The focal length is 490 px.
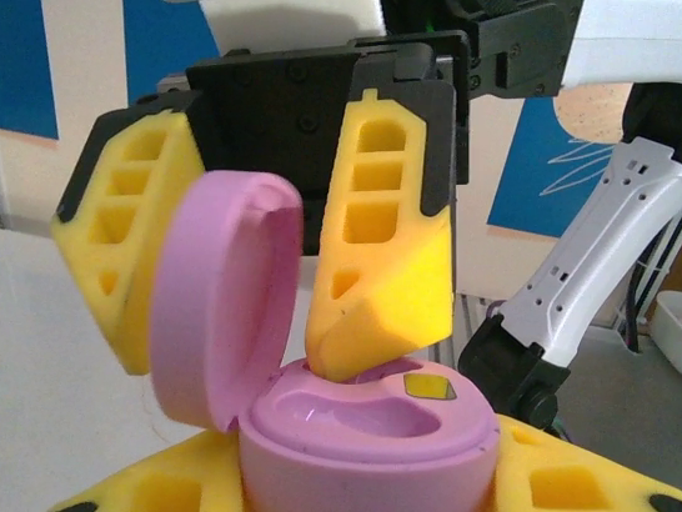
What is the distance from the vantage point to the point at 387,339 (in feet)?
0.314

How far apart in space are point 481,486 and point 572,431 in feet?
1.863

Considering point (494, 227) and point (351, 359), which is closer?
point (351, 359)

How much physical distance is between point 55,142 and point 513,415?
74.6 centimetres

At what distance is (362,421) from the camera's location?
0.073m

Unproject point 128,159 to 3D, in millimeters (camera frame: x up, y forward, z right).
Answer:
(24, 123, -52)

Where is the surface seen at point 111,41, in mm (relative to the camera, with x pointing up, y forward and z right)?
(292, 684, -312)

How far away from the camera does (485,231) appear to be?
72.6cm

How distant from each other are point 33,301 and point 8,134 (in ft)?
1.024

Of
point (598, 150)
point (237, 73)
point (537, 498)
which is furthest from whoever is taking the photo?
point (598, 150)

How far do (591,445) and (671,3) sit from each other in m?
0.449

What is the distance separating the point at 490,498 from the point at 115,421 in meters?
0.489

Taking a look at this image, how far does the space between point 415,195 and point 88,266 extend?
0.070m

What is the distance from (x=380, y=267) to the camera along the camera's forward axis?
91 mm

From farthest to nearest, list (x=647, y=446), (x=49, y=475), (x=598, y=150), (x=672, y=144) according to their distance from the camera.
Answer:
1. (x=598, y=150)
2. (x=647, y=446)
3. (x=49, y=475)
4. (x=672, y=144)

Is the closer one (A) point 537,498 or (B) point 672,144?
(A) point 537,498

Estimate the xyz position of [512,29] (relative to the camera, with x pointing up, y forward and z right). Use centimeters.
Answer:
(9.7, 20.7, 7.4)

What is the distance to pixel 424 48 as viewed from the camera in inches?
5.13

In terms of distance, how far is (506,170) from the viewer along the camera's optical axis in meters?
0.680

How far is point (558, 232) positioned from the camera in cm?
71.1

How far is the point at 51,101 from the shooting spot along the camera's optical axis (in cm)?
73.4

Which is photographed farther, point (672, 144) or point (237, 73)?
point (672, 144)

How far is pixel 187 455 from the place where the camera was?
7.5cm
